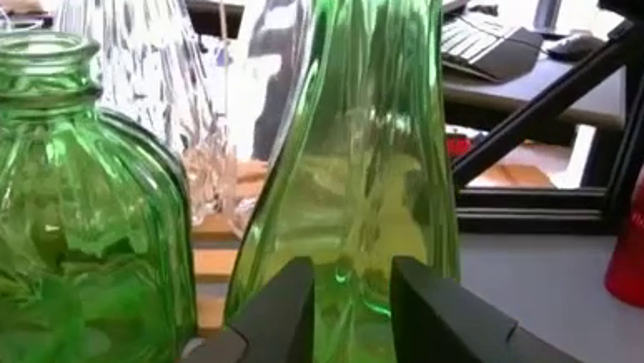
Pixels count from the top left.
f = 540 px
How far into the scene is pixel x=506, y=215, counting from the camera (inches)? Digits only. 22.1
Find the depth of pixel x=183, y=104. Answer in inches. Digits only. 7.6
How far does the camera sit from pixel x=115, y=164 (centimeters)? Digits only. 12.1
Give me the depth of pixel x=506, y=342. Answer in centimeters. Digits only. 6.9
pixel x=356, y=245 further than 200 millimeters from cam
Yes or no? no
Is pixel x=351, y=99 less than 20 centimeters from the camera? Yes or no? yes
